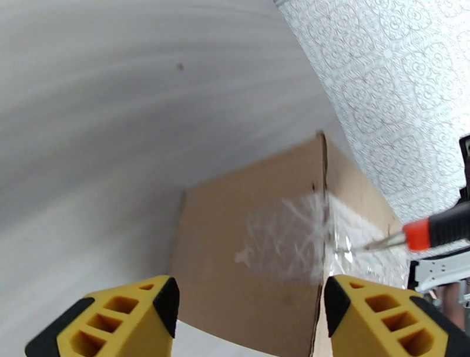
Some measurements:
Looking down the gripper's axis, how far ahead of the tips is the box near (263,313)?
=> Roughly 1.5 centimetres.
